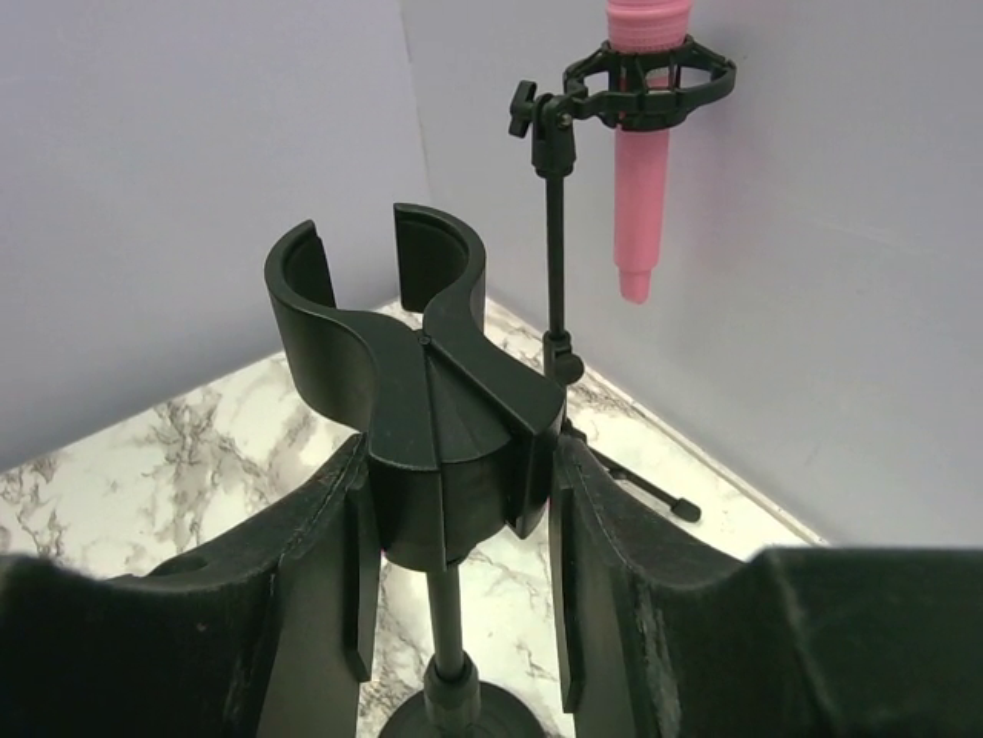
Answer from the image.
1. side-to-side offset of the pink microphone from fingertips
No need to be exact.
Lining my fingers up with the pink microphone takes a sideways move of 0.09 metres right.
2. From the fingertips, how far forward (along the gripper axis) is the pink microphone? No need to be exact.
For the fingertips to be even with the pink microphone, the arm must advance 0.26 metres.
